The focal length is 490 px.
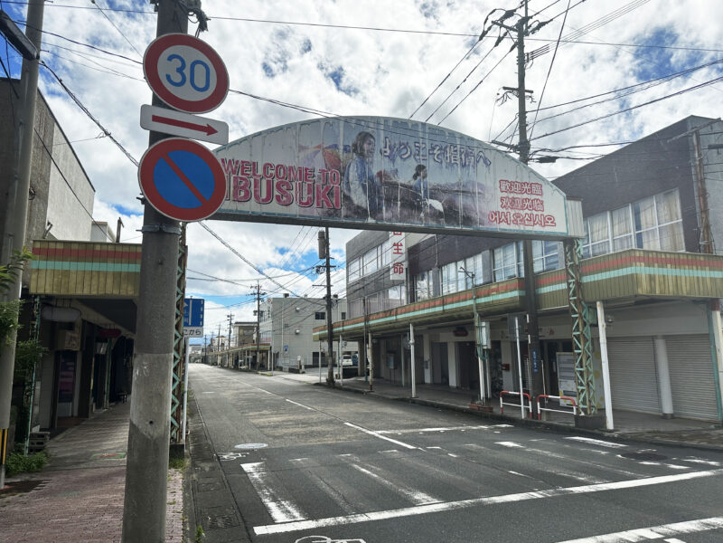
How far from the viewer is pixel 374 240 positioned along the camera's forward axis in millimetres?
40906

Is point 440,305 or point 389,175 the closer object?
point 389,175

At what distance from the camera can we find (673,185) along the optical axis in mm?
16531

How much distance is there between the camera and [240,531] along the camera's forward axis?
6227 mm

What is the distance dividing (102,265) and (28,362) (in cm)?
255

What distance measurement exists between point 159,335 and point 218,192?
1078 millimetres

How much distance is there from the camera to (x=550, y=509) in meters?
6.75

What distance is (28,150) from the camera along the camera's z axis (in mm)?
7852

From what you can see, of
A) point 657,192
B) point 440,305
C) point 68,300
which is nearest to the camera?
point 68,300

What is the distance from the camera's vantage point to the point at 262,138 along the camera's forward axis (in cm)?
1116

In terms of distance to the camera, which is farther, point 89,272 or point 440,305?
point 440,305

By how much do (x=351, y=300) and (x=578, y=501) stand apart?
4015cm

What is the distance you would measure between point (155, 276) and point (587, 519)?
6063mm

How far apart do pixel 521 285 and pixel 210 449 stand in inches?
468

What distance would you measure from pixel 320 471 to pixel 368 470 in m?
0.91

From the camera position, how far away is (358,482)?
8.45 metres

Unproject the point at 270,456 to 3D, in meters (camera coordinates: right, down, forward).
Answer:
(-2.00, 4.08, 10.88)

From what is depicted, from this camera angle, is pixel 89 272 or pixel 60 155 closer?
pixel 89 272

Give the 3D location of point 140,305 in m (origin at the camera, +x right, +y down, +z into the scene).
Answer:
(-1.46, 0.22, 3.26)

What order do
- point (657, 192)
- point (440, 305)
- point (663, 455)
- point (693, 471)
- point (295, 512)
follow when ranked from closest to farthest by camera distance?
point (295, 512) < point (693, 471) < point (663, 455) < point (657, 192) < point (440, 305)

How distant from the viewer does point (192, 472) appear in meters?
9.43

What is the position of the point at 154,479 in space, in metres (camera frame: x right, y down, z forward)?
(-1.34, 1.34, 3.20)

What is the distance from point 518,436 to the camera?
516 inches
